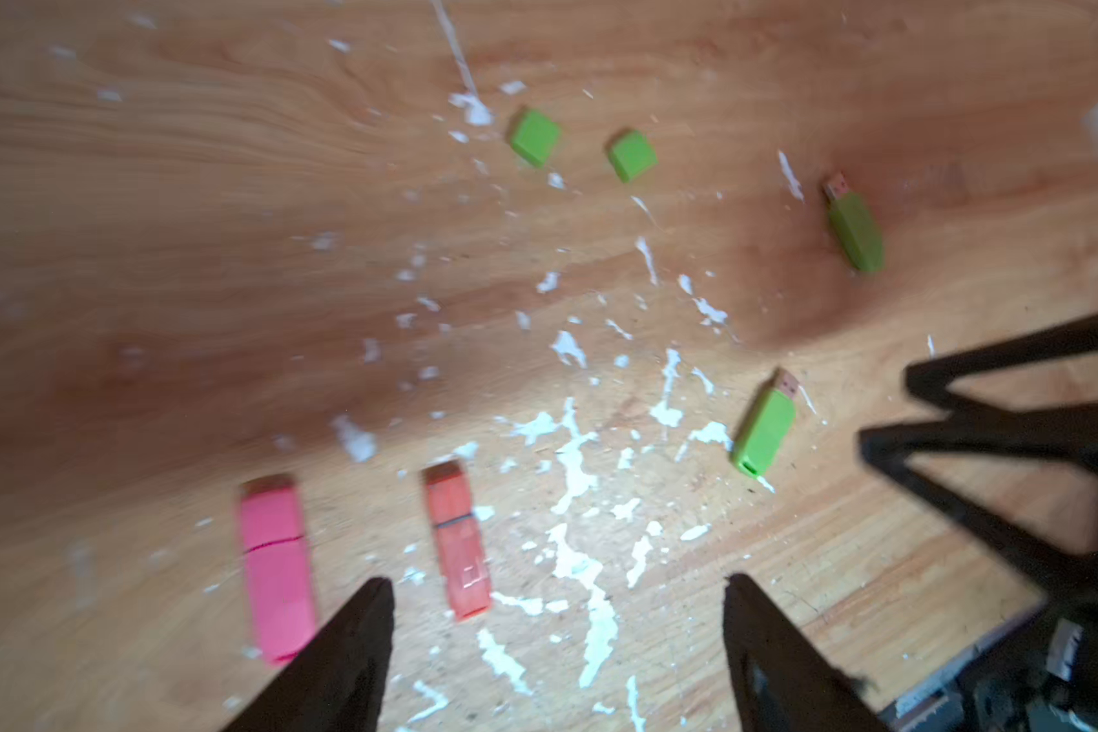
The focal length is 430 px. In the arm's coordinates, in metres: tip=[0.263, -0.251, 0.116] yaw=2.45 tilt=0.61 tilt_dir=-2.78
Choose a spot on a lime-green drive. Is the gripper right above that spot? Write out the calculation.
Lime-green drive: at (763, 428)
Going straight down, the gripper lands at: (484, 489)
Error right in the image ≈ 0.144 m
Error up in the image ≈ 0.021 m
Image right, in the arm's axes = (cos(yaw), sin(yaw)) = (cos(2.45), sin(2.45)) = (-0.770, 0.638)
Image up, in the arm's axes = (-sin(yaw), cos(yaw)) = (-0.638, -0.770)
Move = error right · image right + error up · image up = 0.144 · (-0.770, 0.638) + 0.021 · (-0.638, -0.770) = (-0.124, 0.076) m
Goal = tip + move = (0.263, -0.251) + (-0.124, 0.076) = (0.139, -0.175) m
Length of the move = √((-0.124)² + 0.076²) = 0.145 m
Lined up (within 0.02 m)? 0.145 ≥ 0.02, so no
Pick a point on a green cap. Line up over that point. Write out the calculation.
Green cap: at (534, 135)
Going straight down, the gripper lands at: (484, 489)
Error right in the image ≈ 0.019 m
Error up in the image ≈ 0.147 m
Image right, in the arm's axes = (cos(yaw), sin(yaw)) = (cos(2.45), sin(2.45)) = (-0.770, 0.638)
Image up, in the arm's axes = (-sin(yaw), cos(yaw)) = (-0.638, -0.770)
Move = error right · image right + error up · image up = 0.019 · (-0.770, 0.638) + 0.147 · (-0.638, -0.770) = (-0.108, -0.101) m
Goal = tip + move = (0.263, -0.251) + (-0.108, -0.101) = (0.155, -0.352) m
Length of the move = √((-0.108)² + (-0.101)²) = 0.148 m
Lined up to begin with (within 0.02 m)? 0.148 ≥ 0.02, so no
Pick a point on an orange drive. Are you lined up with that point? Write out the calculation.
Orange drive: at (458, 549)
Going straight down, the gripper lands at: (484, 489)
Error right in the image ≈ -0.012 m
Error up in the image ≈ -0.019 m
Image right, in the arm's axes = (cos(yaw), sin(yaw)) = (cos(2.45), sin(2.45)) = (-0.770, 0.638)
Image up, in the arm's axes = (-sin(yaw), cos(yaw)) = (-0.638, -0.770)
Move = error right · image right + error up · image up = -0.012 · (-0.770, 0.638) + (-0.019) · (-0.638, -0.770) = (0.021, 0.007) m
Goal = tip + move = (0.263, -0.251) + (0.021, 0.007) = (0.284, -0.244) m
Length of the move = √(0.021² + 0.007²) = 0.022 m
Lined up (within 0.02 m)? 0.022 ≥ 0.02, so no
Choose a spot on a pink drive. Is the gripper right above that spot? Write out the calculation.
Pink drive: at (276, 569)
Going straight down, the gripper lands at: (484, 489)
Error right in the image ≈ -0.077 m
Error up in the image ≈ -0.020 m
Image right, in the arm's axes = (cos(yaw), sin(yaw)) = (cos(2.45), sin(2.45)) = (-0.770, 0.638)
Image up, in the arm's axes = (-sin(yaw), cos(yaw)) = (-0.638, -0.770)
Move = error right · image right + error up · image up = -0.077 · (-0.770, 0.638) + (-0.020) · (-0.638, -0.770) = (0.072, -0.034) m
Goal = tip + move = (0.263, -0.251) + (0.072, -0.034) = (0.335, -0.285) m
Length of the move = √(0.072² + (-0.034)²) = 0.080 m
Lined up (within 0.02 m)? 0.080 ≥ 0.02, so no
